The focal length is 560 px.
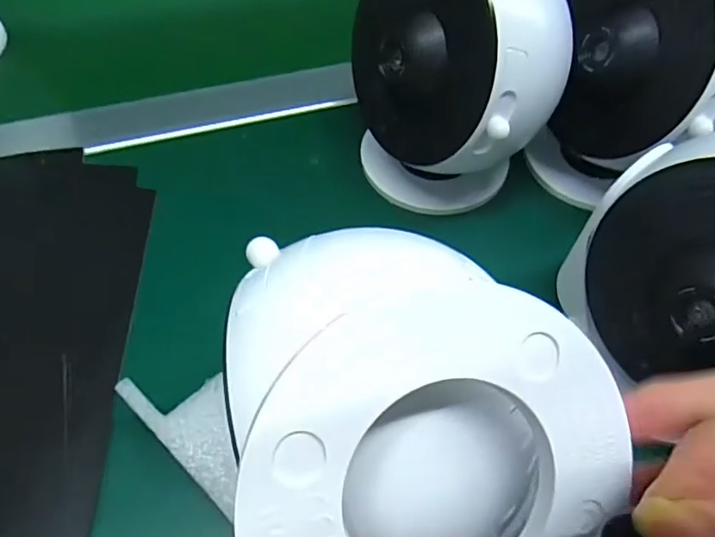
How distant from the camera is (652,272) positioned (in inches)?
7.95

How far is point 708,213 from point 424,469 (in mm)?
132

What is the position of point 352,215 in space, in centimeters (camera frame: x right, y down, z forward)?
(-0.2, -3.0, 31.7)

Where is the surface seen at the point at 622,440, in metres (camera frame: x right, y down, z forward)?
(0.059, 0.038, 0.121)

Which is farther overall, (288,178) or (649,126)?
(288,178)

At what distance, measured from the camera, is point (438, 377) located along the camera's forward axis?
11.3cm

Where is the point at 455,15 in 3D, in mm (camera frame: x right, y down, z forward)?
(41, -106, 234)

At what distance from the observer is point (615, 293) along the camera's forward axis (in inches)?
8.47

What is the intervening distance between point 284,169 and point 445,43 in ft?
0.411

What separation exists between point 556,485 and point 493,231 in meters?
0.196

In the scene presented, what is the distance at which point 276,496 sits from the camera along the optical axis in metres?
0.104

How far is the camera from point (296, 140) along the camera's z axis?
33.7 centimetres

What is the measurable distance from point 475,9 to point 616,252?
0.112m

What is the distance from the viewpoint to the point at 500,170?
313mm

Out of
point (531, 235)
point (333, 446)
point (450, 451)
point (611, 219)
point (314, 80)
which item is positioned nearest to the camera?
point (333, 446)

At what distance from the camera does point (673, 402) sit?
0.120 m

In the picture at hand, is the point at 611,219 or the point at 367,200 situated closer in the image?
the point at 611,219

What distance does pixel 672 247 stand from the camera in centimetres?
19.4

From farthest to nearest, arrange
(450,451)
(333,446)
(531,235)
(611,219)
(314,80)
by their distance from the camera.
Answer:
(314,80) → (531,235) → (611,219) → (450,451) → (333,446)

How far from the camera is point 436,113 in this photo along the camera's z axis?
9.96 inches

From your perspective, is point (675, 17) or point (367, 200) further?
point (367, 200)

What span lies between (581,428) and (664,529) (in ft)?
0.080

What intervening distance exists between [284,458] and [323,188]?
232 mm
